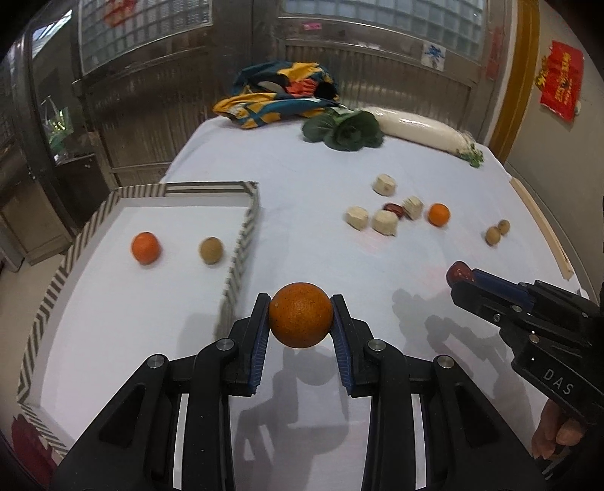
the orange at <301, 311> aperture needed (m) = 0.030
the striped tray at <108, 232> vs the long white radish at <416, 128> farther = long white radish
the small tan fruit at <491, 236> → the striped tray at <108, 232> length (m) = 0.545
depth at the orange at <301, 311> (m) = 0.098
